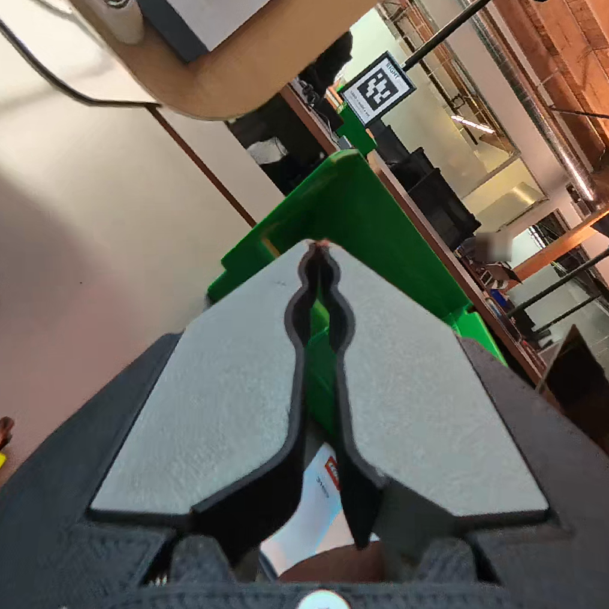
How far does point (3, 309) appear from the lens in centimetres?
16.1

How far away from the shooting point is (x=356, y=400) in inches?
3.20

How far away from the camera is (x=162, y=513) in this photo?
6.5cm

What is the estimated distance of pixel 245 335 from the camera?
9.7 centimetres

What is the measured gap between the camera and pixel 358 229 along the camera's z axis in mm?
511

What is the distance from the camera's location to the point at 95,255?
0.217 m

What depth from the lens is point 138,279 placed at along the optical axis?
0.757ft

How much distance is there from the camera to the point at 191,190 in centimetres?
34.7

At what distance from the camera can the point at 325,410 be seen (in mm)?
282
